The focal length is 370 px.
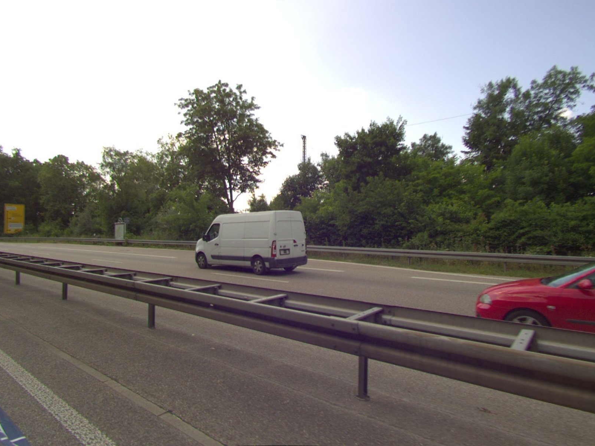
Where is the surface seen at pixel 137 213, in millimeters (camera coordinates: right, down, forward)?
(-20725, -1175, 47272)

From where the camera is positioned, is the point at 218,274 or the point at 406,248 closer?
the point at 218,274

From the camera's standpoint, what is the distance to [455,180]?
30.6m

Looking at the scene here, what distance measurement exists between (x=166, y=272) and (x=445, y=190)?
79.3 ft

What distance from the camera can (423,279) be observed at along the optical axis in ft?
43.2

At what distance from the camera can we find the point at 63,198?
64888 mm

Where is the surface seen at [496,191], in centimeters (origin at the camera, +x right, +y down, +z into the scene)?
(1486, -232, 2844)

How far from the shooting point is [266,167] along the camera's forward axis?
31117mm

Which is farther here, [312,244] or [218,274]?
[218,274]

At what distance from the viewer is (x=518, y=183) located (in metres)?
28.0

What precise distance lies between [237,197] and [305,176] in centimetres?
2264

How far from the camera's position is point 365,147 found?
33.9 metres

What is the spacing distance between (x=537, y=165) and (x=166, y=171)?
51.0 m

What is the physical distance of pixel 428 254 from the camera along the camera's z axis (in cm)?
1663

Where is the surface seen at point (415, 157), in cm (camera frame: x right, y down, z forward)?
(1066, -578, 3394)

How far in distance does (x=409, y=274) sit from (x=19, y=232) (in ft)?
249

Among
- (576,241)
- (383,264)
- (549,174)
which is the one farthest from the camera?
(549,174)

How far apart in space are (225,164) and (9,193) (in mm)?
61547

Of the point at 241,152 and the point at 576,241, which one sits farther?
the point at 241,152

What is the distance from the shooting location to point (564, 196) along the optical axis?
2532 cm

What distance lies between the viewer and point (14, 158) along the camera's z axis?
70.3m

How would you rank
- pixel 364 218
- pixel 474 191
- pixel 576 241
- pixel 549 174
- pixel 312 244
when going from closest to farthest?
1. pixel 312 244
2. pixel 576 241
3. pixel 364 218
4. pixel 549 174
5. pixel 474 191

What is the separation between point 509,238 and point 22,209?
78448 mm
